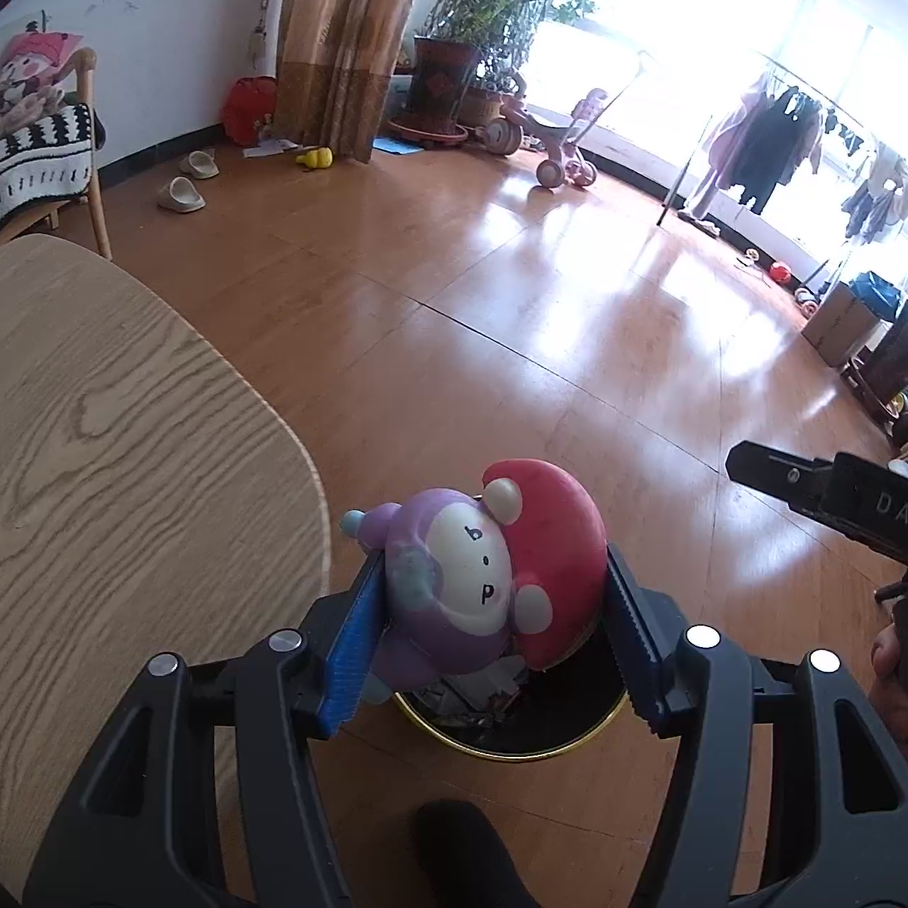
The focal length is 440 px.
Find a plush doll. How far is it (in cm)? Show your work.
Location: (513, 563)
Edge pixels: (386, 593), (605, 548)
Apparent size = sqrt((605 - 386)**2 + (593 - 548)**2) = 224 px
Physical size ~ 5.5 cm
Depth = focal length * physical size / apparent size = 440 * 5.5 / 224 = 10.8 cm
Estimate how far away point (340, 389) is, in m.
0.758
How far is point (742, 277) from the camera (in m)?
2.055
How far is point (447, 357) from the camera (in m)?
0.887
